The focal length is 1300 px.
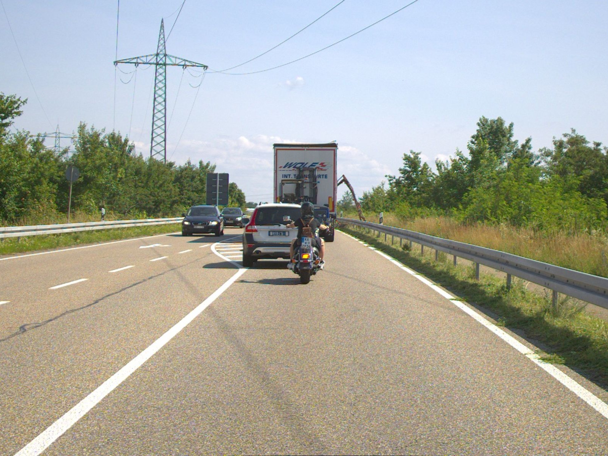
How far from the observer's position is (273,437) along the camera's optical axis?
848 centimetres

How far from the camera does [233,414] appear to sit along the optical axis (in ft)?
31.0

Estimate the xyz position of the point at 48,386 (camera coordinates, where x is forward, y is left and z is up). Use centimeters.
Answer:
(1075, 210, -129)

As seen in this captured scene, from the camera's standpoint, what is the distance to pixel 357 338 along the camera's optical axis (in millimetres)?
14877

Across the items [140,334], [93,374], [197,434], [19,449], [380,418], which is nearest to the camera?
[19,449]

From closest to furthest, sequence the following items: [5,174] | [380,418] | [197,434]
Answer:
[197,434]
[380,418]
[5,174]

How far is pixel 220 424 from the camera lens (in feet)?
29.6

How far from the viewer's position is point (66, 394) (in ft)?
33.6

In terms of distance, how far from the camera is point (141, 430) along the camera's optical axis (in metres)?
8.75

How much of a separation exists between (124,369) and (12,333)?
139 inches

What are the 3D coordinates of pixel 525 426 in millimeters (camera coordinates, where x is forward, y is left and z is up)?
(9040, -1539, -1370)

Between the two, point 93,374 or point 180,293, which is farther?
point 180,293

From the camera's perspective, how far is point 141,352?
43.7ft

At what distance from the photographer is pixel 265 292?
22.2 m

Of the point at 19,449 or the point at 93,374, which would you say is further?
the point at 93,374

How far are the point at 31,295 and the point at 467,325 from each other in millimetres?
8013

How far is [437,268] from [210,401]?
809 inches

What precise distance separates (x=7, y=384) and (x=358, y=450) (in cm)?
393

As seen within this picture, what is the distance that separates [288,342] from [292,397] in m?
4.01

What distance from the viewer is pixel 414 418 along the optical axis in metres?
9.39

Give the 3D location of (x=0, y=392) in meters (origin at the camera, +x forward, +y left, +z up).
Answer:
(10.36, 2.40, -1.30)

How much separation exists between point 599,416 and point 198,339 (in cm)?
612

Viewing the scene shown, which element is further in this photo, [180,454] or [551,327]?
[551,327]
